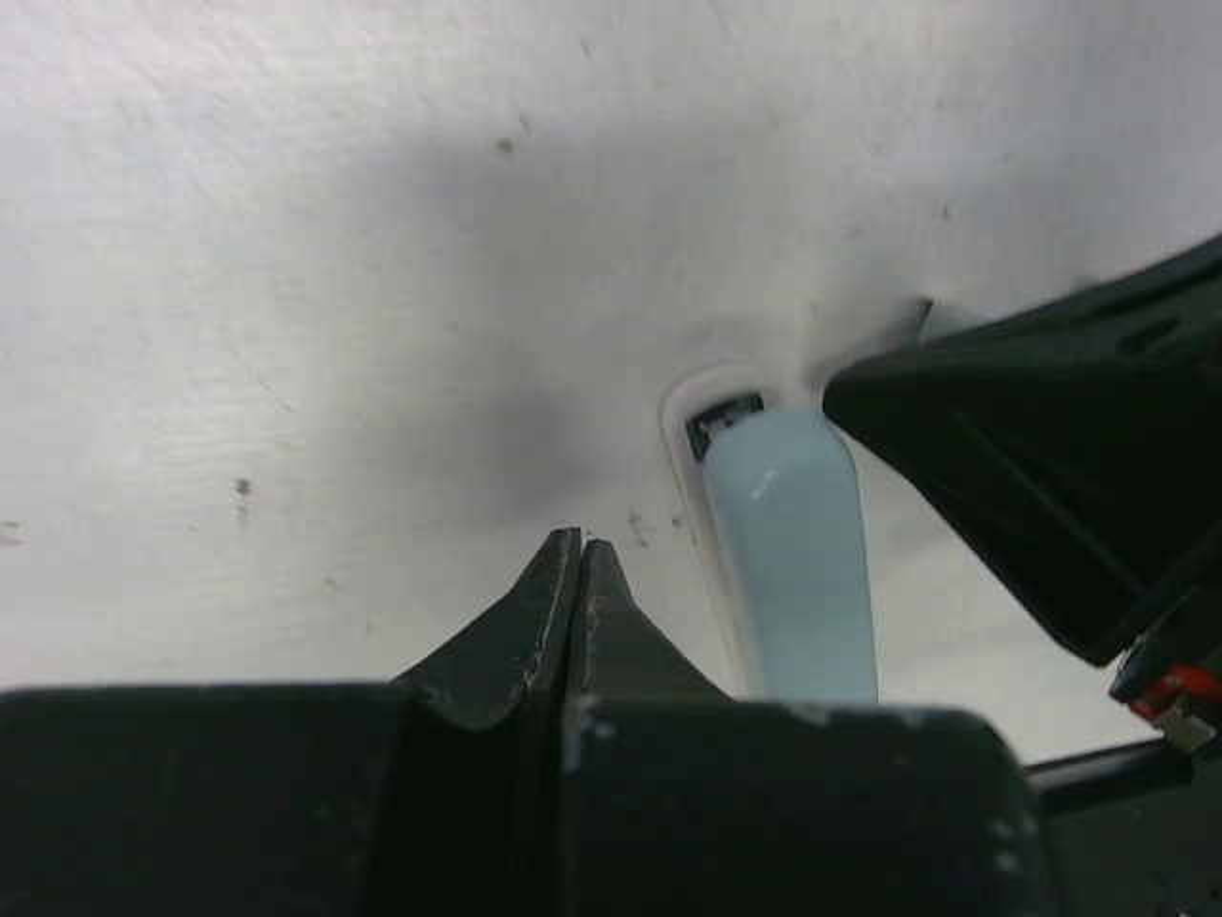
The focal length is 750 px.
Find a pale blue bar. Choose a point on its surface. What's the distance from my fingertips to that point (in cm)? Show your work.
Where the fingertips would meet: at (581, 553), depth: about 14.9 cm
Pale blue bar: at (778, 472), depth: about 14.5 cm
Forward = object depth - fingertip depth = 14.5 - 14.9 = -0.4 cm
Right of the fingertips: about 3.8 cm
Down from the fingertips: about -1.6 cm
Distance = sqrt(forward^2 + right^2 + down^2) = sqrt((-0.4)^2 + 3.8^2 + (-1.6)^2) = 4.1 cm
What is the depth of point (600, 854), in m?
0.029
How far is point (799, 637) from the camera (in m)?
0.164
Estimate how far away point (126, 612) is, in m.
0.180
